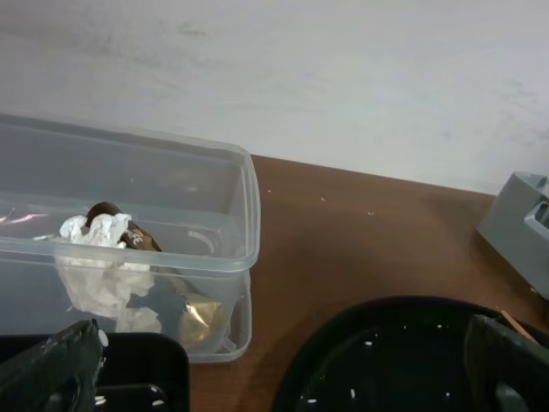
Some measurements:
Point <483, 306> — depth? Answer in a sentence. Point <483, 306> sits about 406 millimeters away.
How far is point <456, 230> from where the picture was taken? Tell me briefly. Looks like 551 millimeters.
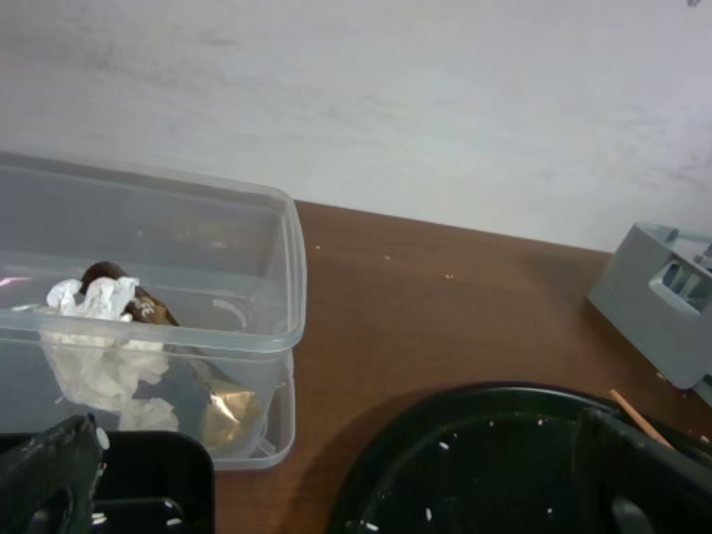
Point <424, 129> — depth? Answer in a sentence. Point <424, 129> sits about 599 millimeters away.
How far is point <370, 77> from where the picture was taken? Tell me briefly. Looks like 556 millimeters.
